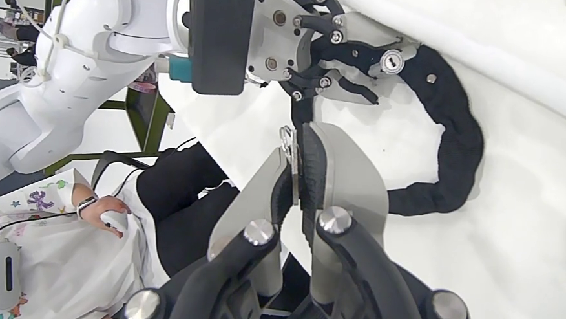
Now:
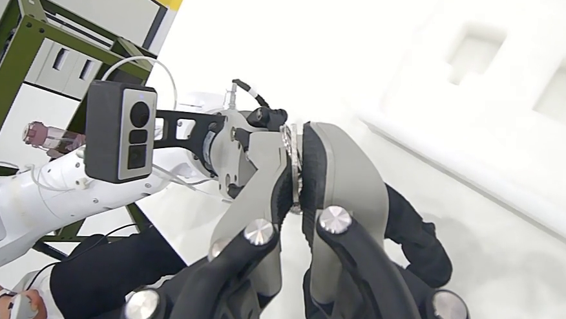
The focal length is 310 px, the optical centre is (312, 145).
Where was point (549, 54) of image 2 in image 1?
out of view
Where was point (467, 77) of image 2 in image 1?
out of view
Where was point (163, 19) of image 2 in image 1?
out of view
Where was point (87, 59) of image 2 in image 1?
out of view
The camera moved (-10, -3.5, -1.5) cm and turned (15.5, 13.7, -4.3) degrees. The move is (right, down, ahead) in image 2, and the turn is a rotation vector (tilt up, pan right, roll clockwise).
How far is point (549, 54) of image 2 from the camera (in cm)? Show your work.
Match in image 1: out of view, so can't triangulate
Depth by eye: about 25.0 cm
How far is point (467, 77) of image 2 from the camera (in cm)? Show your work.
Match in image 1: out of view, so can't triangulate
Depth by eye: about 28.2 cm
